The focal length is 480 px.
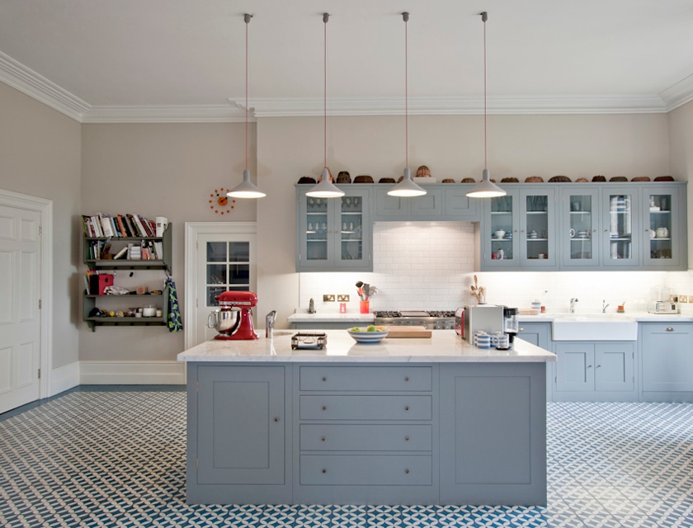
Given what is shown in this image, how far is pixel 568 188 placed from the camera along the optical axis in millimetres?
5516

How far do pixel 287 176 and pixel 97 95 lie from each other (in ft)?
7.92

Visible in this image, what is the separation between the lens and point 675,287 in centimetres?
564

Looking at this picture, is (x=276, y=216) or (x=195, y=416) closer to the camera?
(x=195, y=416)

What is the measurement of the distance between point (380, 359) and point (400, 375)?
226 millimetres

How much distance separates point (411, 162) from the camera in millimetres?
5859

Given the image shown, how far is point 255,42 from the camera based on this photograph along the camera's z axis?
4.35m

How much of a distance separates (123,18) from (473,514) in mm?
4491

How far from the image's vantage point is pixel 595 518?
2859 mm

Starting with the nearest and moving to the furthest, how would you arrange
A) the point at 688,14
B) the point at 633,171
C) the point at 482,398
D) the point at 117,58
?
the point at 482,398 < the point at 688,14 < the point at 117,58 < the point at 633,171

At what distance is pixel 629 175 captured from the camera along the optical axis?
228 inches

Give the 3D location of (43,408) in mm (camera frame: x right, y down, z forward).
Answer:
(-3238, 1546, 5113)

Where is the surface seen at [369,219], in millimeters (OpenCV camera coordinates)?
(262, -518, 5520)

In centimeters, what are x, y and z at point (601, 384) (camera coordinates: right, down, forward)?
(279, 132, 523)

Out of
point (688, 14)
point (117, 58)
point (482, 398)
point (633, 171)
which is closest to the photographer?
point (482, 398)

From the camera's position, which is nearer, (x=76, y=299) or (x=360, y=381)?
(x=360, y=381)

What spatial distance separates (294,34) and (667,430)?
489 centimetres

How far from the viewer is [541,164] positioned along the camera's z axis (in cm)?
584

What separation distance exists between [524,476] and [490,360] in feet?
2.61

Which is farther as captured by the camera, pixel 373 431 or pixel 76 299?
pixel 76 299

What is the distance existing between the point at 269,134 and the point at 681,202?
4.88m

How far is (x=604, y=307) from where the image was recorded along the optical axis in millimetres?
5715

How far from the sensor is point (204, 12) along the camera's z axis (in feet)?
12.6
